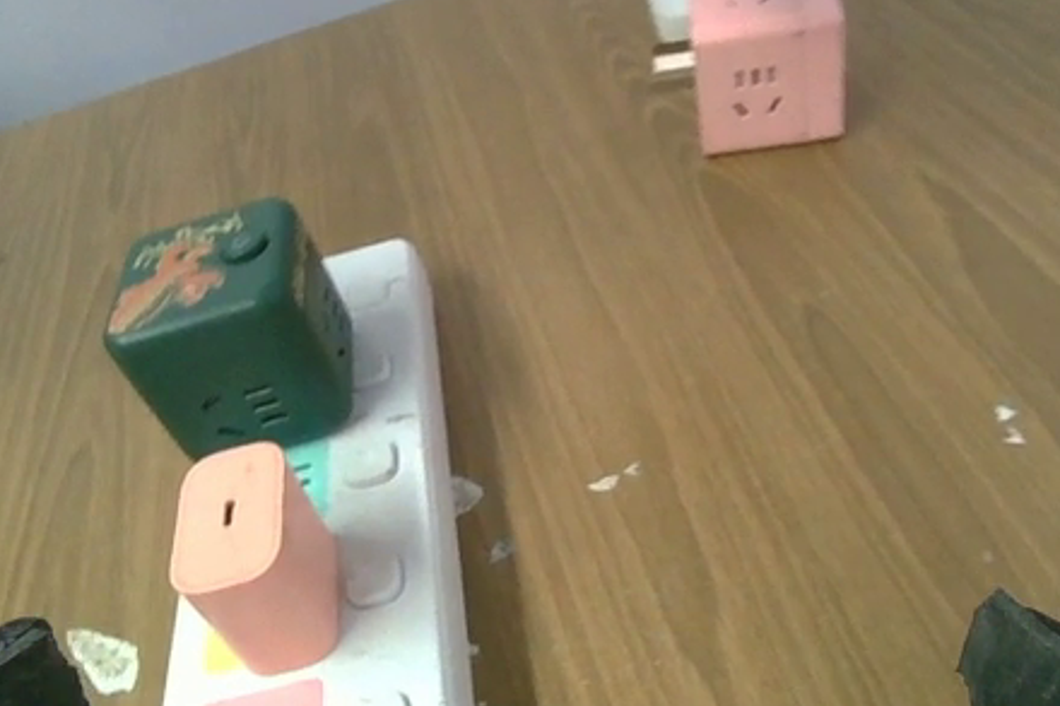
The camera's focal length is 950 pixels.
The distance of the salmon plug located at (258, 552) from the dark green cube plug located at (225, 324) is about 3.0 inches.
At its longest, the salmon plug located at (258, 552) measures roughly 2.3 inches.
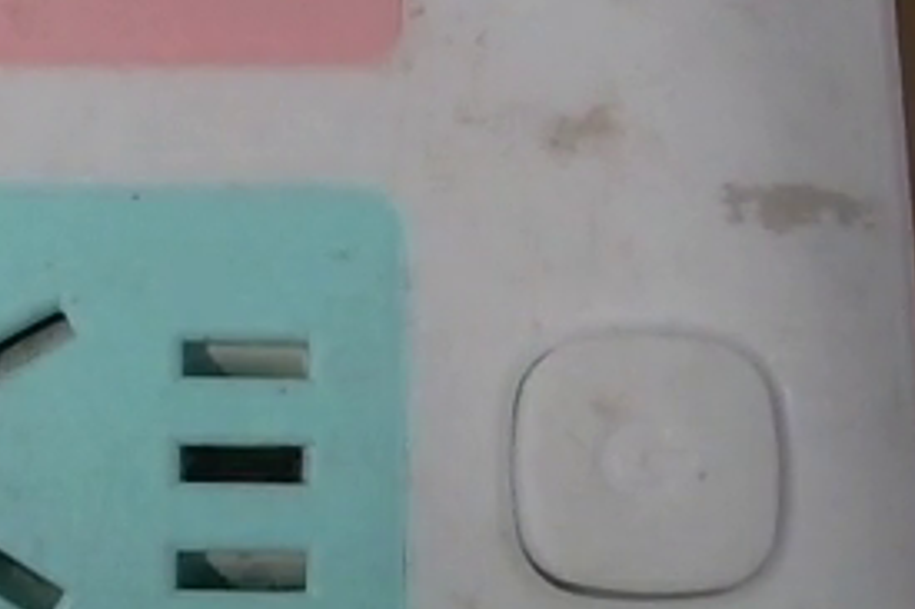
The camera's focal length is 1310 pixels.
The distance of the teal outlet square located at (114, 474) from the rounded-square white button located at (643, 464) is about 1.2 inches.
